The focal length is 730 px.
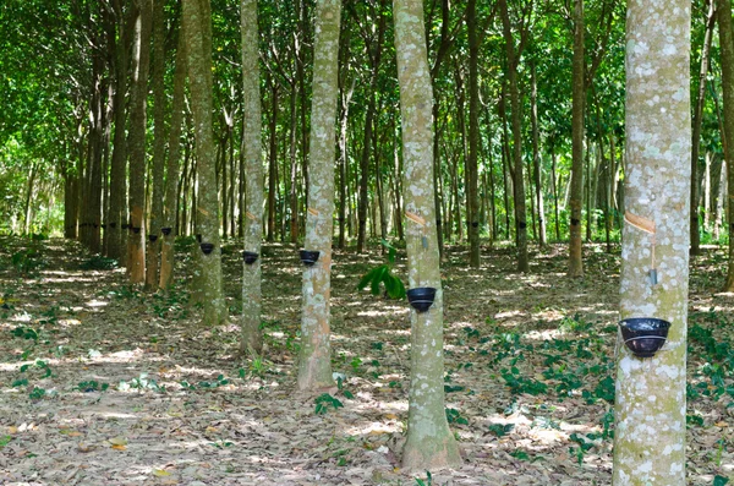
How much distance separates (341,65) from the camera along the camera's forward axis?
21.5 meters

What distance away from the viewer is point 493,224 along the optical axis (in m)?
24.3

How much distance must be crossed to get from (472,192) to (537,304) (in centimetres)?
497

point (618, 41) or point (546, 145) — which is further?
point (546, 145)

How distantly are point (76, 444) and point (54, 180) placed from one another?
50.9 meters

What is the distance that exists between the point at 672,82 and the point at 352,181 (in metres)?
34.1

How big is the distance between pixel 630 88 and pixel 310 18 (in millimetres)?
18339

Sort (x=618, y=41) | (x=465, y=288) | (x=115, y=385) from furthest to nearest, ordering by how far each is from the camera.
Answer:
(x=618, y=41)
(x=465, y=288)
(x=115, y=385)

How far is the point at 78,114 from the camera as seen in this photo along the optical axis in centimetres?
2758

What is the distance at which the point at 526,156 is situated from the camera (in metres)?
25.0

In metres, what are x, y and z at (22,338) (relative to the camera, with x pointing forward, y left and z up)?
(8.62, 4.07, -1.13)

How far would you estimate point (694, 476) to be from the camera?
195 inches

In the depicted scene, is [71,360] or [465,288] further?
[465,288]

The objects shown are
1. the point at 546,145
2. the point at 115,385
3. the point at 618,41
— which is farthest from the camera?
the point at 546,145

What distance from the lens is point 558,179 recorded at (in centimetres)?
4041

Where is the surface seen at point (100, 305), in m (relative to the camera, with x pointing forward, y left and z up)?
(11.43, 4.16, -0.98)

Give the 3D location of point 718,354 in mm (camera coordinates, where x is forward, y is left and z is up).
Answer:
(7812, -3762, -1191)

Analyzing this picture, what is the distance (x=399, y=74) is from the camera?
511 centimetres

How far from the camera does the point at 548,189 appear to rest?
131ft

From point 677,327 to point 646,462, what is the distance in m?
0.59

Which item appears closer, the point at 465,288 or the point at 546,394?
the point at 546,394

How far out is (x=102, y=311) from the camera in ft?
35.7

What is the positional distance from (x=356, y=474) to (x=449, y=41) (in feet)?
45.8
